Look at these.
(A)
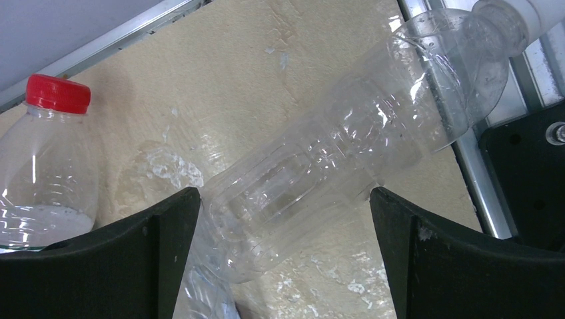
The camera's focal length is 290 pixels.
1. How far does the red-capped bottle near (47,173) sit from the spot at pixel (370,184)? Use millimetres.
205 mm.
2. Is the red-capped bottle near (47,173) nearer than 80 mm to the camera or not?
No.
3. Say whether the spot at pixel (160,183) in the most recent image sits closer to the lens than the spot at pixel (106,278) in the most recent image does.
No.
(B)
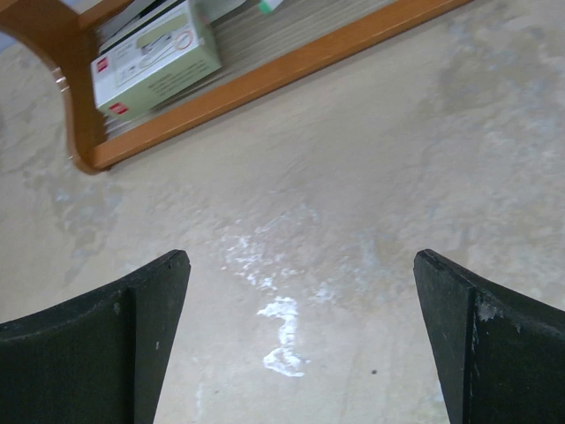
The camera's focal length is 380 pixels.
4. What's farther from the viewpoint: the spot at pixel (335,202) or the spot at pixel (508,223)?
The spot at pixel (335,202).
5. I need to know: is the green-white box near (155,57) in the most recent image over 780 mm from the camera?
No.
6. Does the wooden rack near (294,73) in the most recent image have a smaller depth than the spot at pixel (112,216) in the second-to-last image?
No.
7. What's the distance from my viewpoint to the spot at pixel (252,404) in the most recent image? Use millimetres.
289 mm.
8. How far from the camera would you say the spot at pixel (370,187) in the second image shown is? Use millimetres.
284 mm.
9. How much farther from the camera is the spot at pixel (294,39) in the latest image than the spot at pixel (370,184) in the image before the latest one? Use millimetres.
145 mm.
